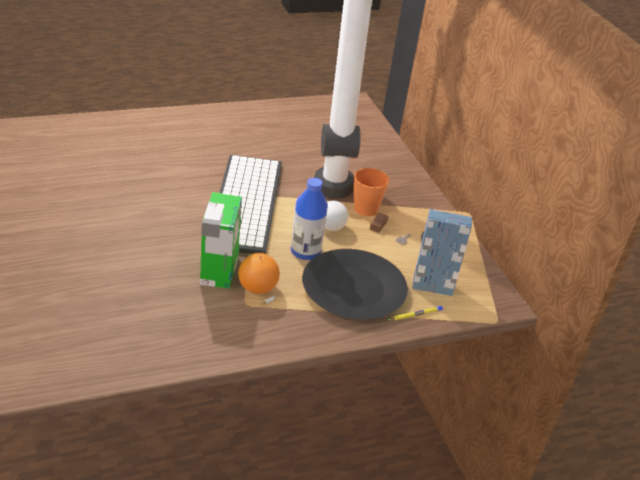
| distance camera to the block at (x=378, y=222) | 1.93 m |
| spatial distance the box at (x=441, y=252) to the block at (x=378, y=222) | 0.25 m |
| straight-line distance the surface at (x=466, y=225) to the keyboard at (x=256, y=198) | 0.52 m |
| the surface at (x=27, y=140)–the surface at (x=177, y=316) distance | 0.72 m |
| lens-to-box at (x=441, y=252) distance | 1.72 m |
| nearer item, the keyboard at (x=256, y=198) vs the surface at (x=232, y=235) | the surface at (x=232, y=235) |
